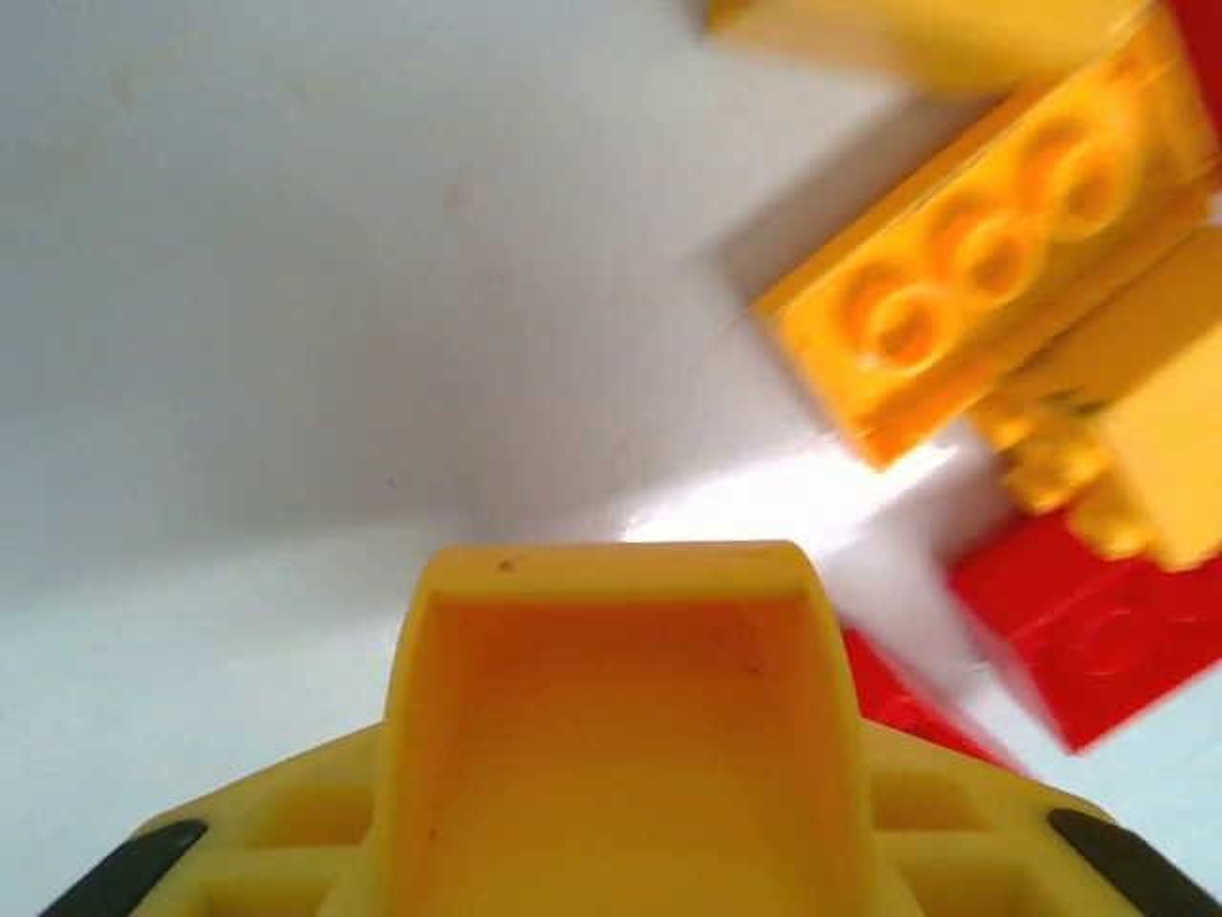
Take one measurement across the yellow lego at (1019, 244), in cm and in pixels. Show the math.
Real size ≈ 3.2 cm
Endpoints: (946, 149), (1077, 318)
Size in the image = √((1077 - 946)² + (318 - 149)²) = 214 px
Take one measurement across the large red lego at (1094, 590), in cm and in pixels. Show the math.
Real size ≈ 3.6 cm
Endpoints: (1046, 515), (1162, 695)
Size in the image = √((1162 - 1046)² + (695 - 515)²) = 214 px
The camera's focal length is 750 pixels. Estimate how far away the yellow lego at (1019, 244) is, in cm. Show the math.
Distance = focal length × real size / size in the image = 750 × 3.2 / 214 = 11.2 cm
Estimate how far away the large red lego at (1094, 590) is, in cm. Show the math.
Distance = focal length × real size / size in the image = 750 × 3.6 / 214 = 12.6 cm
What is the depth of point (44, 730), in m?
0.122
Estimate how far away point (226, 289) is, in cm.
10.4
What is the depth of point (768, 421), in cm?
12.4
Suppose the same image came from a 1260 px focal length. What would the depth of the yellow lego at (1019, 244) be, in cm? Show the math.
Distance = focal length × real size / size in the image = 1260 × 3.2 / 214 = 18.8 cm
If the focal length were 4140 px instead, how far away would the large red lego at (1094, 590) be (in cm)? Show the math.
Distance = focal length × real size / size in the image = 4140 × 3.6 / 214 = 69.6 cm
